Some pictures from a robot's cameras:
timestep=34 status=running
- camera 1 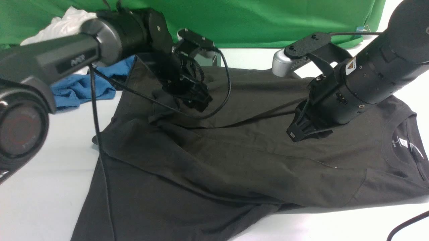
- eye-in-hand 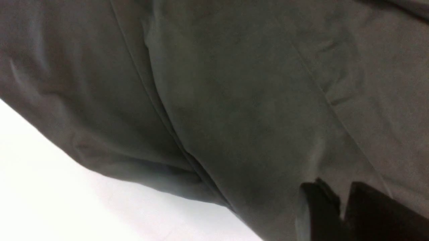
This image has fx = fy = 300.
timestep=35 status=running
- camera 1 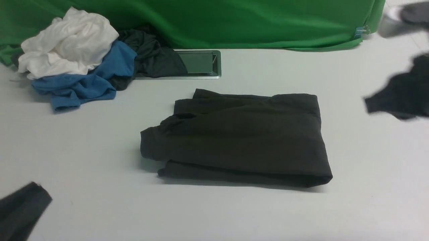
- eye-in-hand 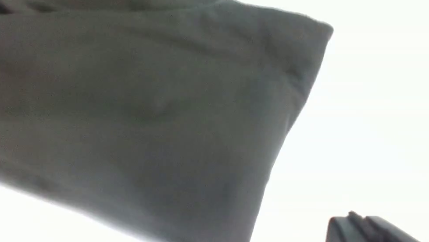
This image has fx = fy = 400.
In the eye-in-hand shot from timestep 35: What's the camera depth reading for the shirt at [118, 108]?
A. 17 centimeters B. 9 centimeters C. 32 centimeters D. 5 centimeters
C. 32 centimeters
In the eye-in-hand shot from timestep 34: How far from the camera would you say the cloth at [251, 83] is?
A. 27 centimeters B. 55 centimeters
A. 27 centimeters
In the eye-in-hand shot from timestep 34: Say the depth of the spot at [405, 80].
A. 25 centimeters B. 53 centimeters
A. 25 centimeters
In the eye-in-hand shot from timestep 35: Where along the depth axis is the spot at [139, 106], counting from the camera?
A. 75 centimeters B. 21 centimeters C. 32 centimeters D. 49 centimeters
C. 32 centimeters
